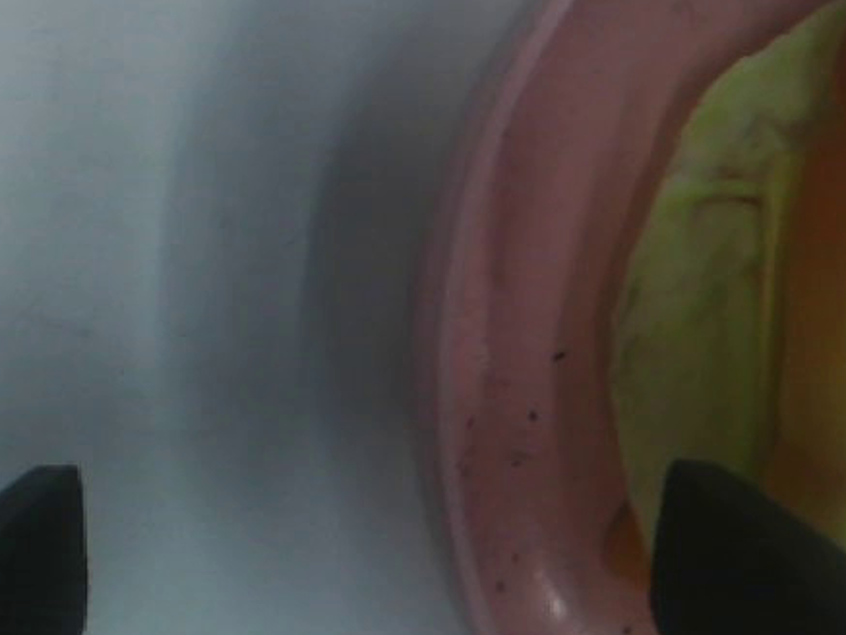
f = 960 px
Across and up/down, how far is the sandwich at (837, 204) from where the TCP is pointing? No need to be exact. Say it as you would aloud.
right by seventy-six millimetres and up by twenty-eight millimetres
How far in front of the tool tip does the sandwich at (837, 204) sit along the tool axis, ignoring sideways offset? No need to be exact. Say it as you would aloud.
forty-nine millimetres
